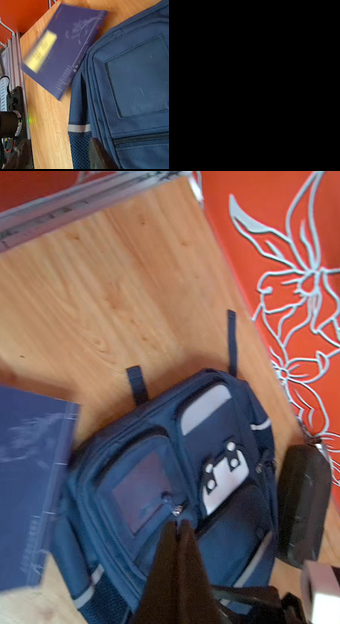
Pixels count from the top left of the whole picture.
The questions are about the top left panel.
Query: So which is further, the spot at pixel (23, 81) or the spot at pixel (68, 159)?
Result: the spot at pixel (23, 81)
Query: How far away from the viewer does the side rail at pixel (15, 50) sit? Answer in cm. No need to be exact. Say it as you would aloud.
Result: forty-six centimetres
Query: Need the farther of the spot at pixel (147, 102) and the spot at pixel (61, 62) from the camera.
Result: the spot at pixel (61, 62)
